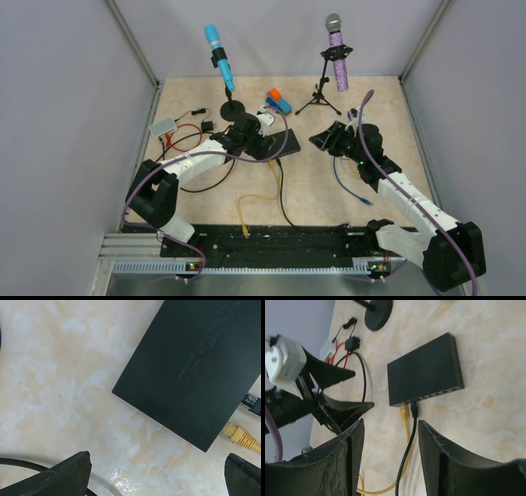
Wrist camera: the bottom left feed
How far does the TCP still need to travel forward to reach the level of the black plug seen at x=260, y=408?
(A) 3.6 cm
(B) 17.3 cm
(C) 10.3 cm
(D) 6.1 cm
D
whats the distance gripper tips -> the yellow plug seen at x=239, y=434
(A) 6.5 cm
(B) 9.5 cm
B
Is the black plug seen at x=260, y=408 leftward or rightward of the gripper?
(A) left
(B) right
B
